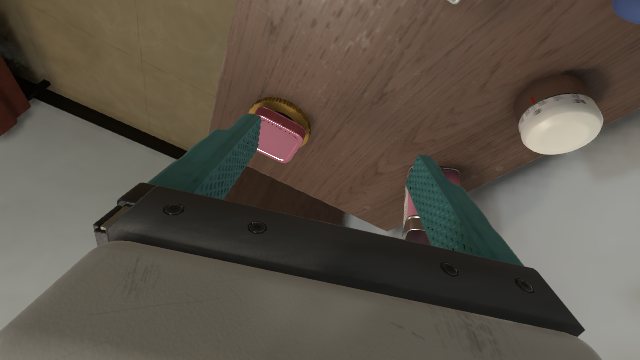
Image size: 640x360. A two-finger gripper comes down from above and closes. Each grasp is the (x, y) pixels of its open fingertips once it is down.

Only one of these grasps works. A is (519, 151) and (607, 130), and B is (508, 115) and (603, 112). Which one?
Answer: B

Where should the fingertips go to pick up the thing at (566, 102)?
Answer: [[506, 132], [610, 95]]

